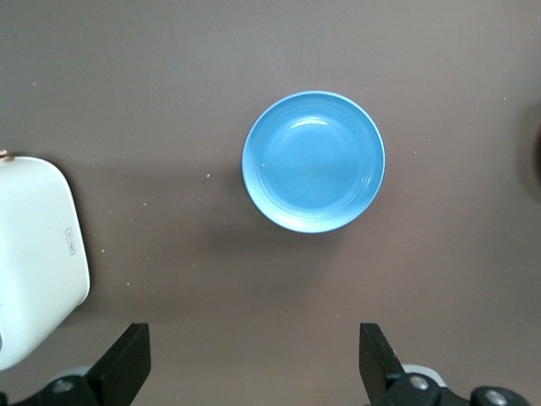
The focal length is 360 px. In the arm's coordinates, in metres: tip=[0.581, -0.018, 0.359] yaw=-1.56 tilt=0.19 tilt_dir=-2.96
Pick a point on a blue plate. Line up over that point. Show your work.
Blue plate: pixel (315, 159)
Going straight down, the gripper lands at: (262, 171)
Error right in the image ≈ 0.076 m
Error up in the image ≈ 0.015 m
Image right, in the arm's axes = (cos(yaw), sin(yaw)) = (cos(-1.56), sin(-1.56)) = (0.011, -1.000)
Image up, in the arm's axes = (-sin(yaw), cos(yaw)) = (1.000, 0.011)
Move = error right × image right + error up × image up = 0.076 × (0.011, -1.000) + 0.015 × (1.000, 0.011) = (0.016, -0.076) m
Target = tip + move = (0.581, -0.018) + (0.016, -0.076) = (0.597, -0.094) m
Length of the move = √(0.016² + (-0.076)²) = 0.078 m
Lined up already (within 0.02 m)? 0.078 ≥ 0.02, so no
